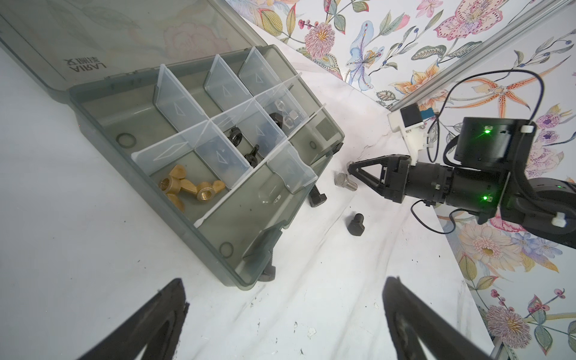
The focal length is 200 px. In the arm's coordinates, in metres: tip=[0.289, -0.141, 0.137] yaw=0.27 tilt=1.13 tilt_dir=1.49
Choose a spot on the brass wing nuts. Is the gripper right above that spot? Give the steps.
Brass wing nuts: at (190, 185)
Going straight down, the gripper lands at: (200, 300)
Offset right in the picture ≈ -0.033 m
Offset up in the picture ≈ 0.093 m
Picture right, in the arm's axes = (cos(yaw), sin(yaw)) = (cos(0.27), sin(0.27)) = (0.964, 0.267)
Picture up, in the arm's axes = (-sin(yaw), cos(yaw)) = (-0.267, 0.964)
Move = offset right × picture right + offset up × picture up = -0.033 × (0.964, 0.267) + 0.093 × (-0.267, 0.964) = (-0.057, 0.081) m
Goal = tip + move = (0.289, -0.141) + (-0.057, 0.081) = (0.232, -0.060) m
Distance to move = √((-0.057)² + 0.081²) = 0.099 m
Lined up (within 0.02 m)? 0.099 ≥ 0.02, so no
